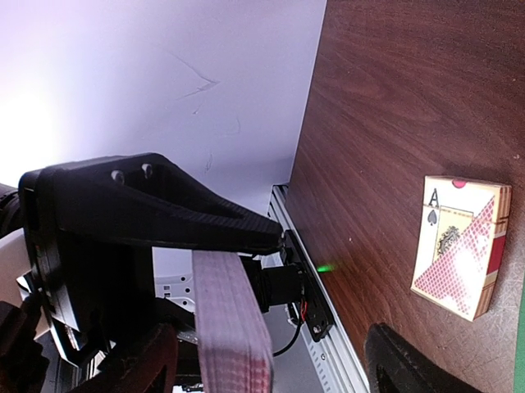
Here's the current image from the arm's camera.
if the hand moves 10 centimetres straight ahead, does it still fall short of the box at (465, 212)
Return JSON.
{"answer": false}

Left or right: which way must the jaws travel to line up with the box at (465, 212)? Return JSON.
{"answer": "right"}

